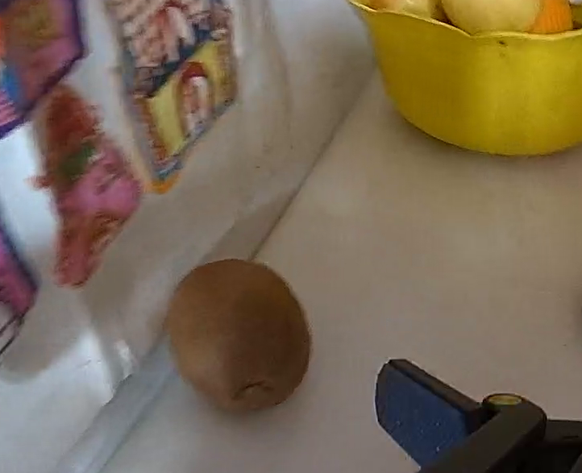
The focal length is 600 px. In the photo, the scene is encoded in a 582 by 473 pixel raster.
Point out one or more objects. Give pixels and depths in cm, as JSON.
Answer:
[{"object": "brown kiwi", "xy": [239, 334], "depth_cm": 20.7}, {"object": "yellow bowl", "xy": [503, 89], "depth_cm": 30.6}]

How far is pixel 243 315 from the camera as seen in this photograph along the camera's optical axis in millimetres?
211

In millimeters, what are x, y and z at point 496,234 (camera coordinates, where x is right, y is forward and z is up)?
(109, 303, 0)

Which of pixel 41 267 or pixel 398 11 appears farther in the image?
pixel 398 11

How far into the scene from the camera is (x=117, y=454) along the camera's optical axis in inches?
8.25

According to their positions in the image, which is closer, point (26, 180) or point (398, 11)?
point (26, 180)

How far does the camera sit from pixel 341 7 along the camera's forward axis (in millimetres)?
389

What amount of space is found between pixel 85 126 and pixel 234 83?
98 mm

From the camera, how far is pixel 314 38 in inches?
13.94

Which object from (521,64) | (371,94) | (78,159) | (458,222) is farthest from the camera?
(371,94)

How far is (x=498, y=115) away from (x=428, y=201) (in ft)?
0.210

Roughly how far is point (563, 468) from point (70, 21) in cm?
16.7

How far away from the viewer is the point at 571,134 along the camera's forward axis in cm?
33.1

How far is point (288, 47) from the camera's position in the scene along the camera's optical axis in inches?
12.76

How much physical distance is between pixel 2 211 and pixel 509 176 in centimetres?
28.9

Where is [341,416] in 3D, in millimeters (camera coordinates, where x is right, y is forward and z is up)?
(21, 224, -69)

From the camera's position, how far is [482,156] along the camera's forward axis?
36.1cm

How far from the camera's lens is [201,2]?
22.6 cm
